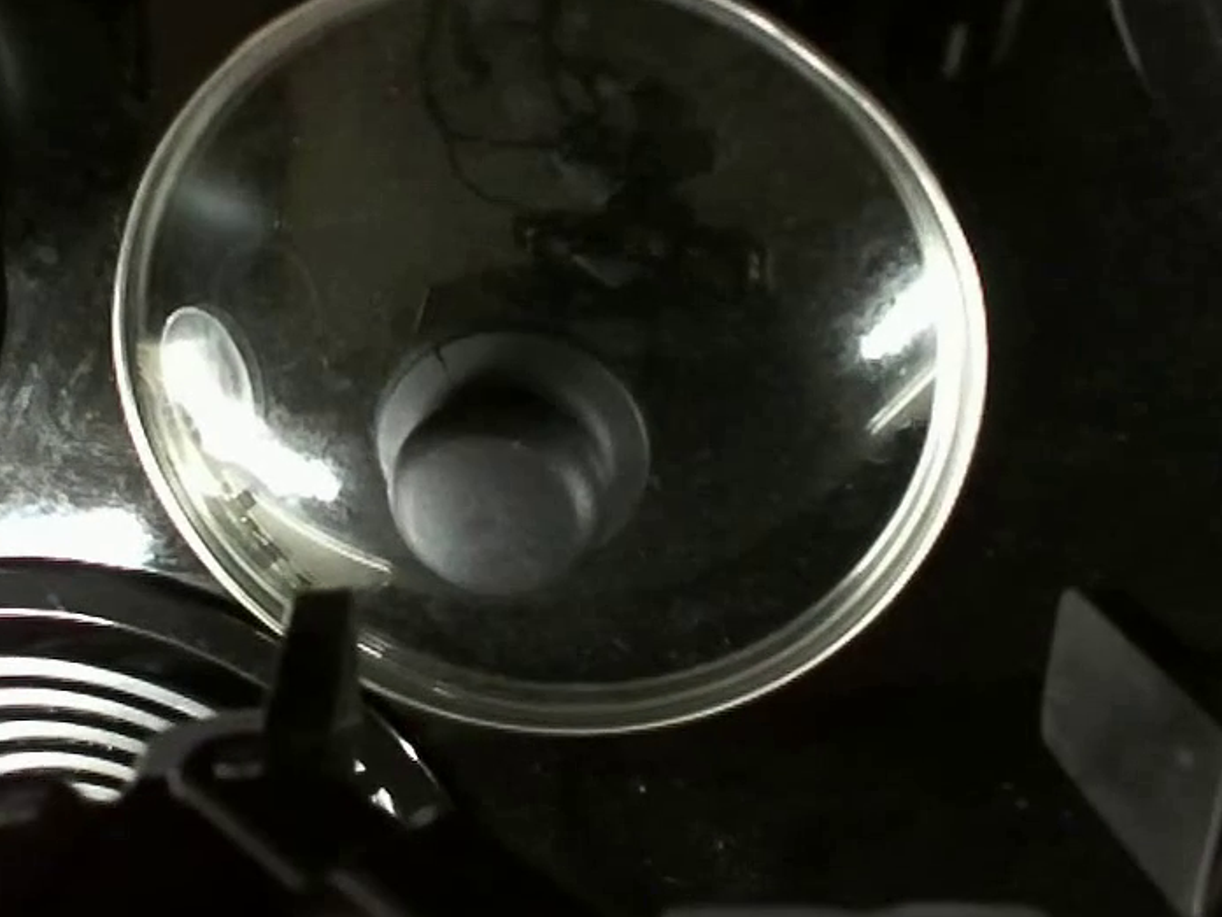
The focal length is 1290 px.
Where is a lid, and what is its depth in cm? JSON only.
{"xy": [609, 451], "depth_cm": 25.5}
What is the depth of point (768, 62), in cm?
25.2
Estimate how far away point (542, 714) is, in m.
0.35
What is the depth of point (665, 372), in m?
0.30
